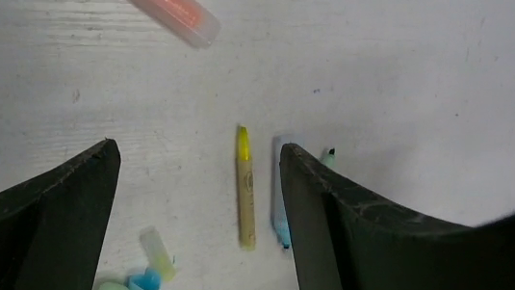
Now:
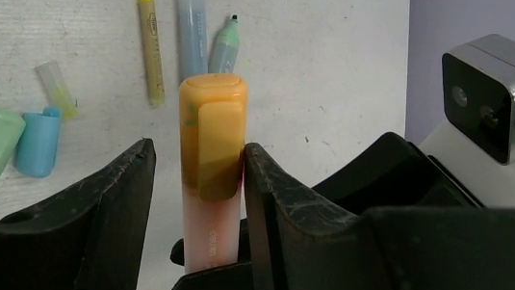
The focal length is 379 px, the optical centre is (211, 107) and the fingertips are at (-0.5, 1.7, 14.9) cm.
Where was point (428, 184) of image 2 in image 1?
out of view
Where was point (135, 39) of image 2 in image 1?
[231, 191]
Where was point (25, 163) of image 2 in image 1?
out of view
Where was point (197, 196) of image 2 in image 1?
out of view
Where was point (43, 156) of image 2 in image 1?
out of view
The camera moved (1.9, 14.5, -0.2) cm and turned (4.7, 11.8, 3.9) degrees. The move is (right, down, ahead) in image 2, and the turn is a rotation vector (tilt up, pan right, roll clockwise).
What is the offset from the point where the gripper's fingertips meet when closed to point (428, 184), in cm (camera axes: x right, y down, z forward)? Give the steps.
Same point in image 1: out of view, so can't triangulate
Depth by eye ≈ 17.0 cm
Right of the camera ≈ 9.9 cm
Down from the camera ≈ 3.5 cm
From the fingertips = (right, down, depth) − fingertips = (9.9, 3.5, 17.0) − (-0.5, 1.7, 14.9) = (10.4, 1.8, 2.1) cm
Is that point where the fingertips would close? no
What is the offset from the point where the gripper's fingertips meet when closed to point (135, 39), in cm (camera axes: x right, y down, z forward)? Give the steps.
Same point in image 1: (231, 191)
Lens distortion: small
With the camera's turn undone = (231, 191) rotated by (-4.7, -11.8, -3.9) degrees = (159, 226)
Shift in y = 226 − 39 = 187 px
Pixels from centre = 226 − 107 = 119 px
Depth = (focal length × move down − pixels from centre × move ahead) ÷ shift = (379 × 14.5 − 119 × (-0.2)) ÷ 187 = (5495.5 − (-23.8)) ÷ 187 = 5519.3 ÷ 187 = 29.5 cm
Right of the camera = (x − centre x) × depth ÷ focal length = (135 − 211) × 29.5 ÷ 379 = -5.9 cm
Down from the camera = (y − centre y) × depth ÷ focal length = (39 − 107) × 29.5 ÷ 379 = -5.3 cm
From the fingertips = (right, down, depth) − fingertips = (-5.9, -5.3, 29.5) − (-0.5, 1.7, 14.9) = (-5.4, -7.0, 14.6) cm
Is that point where the fingertips would close? no
